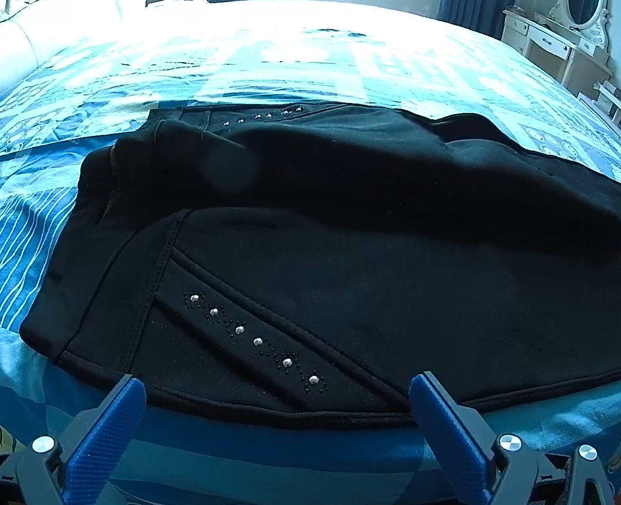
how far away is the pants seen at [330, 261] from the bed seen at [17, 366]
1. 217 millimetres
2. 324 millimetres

1

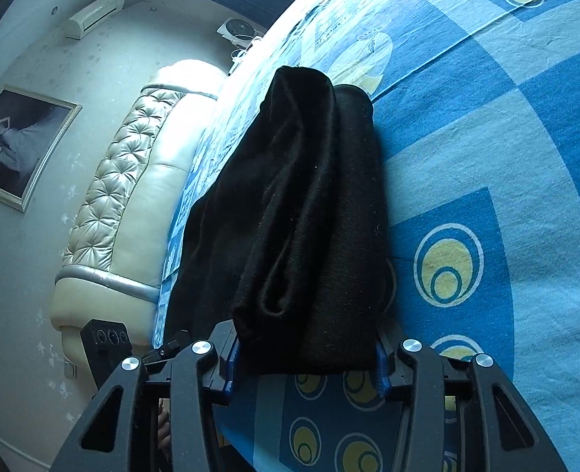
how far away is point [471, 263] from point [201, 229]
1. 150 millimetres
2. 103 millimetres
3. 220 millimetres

3

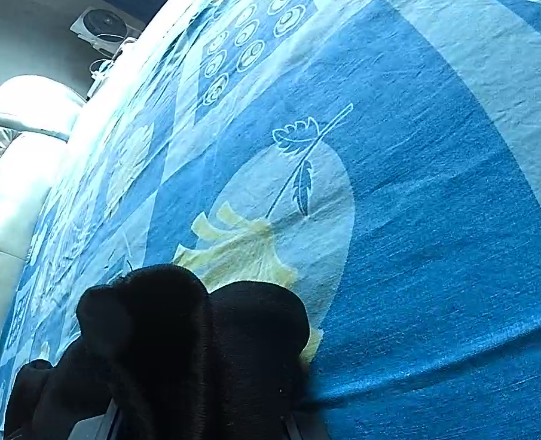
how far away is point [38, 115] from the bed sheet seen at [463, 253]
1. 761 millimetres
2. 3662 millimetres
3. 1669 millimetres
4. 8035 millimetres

3

